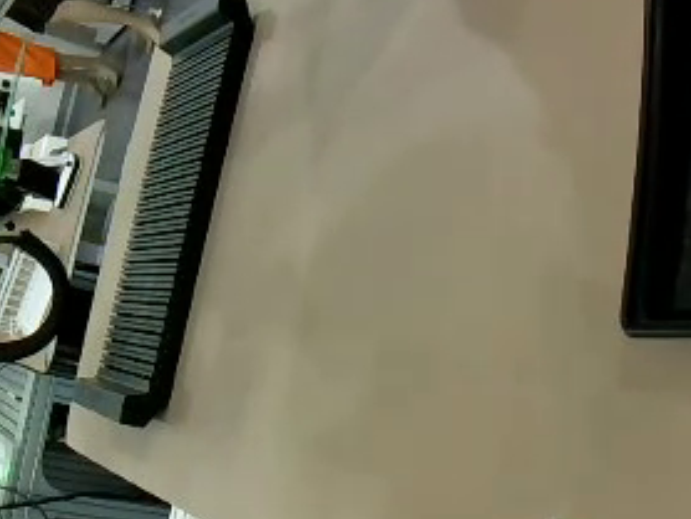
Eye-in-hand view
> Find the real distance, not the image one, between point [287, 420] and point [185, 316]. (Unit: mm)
250 millimeters
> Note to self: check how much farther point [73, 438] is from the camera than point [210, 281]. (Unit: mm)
255 millimeters
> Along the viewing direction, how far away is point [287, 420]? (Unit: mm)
698 millimeters
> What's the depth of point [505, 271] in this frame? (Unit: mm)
534 millimeters
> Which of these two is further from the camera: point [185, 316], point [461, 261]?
Point [185, 316]
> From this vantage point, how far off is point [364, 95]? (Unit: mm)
725 millimeters
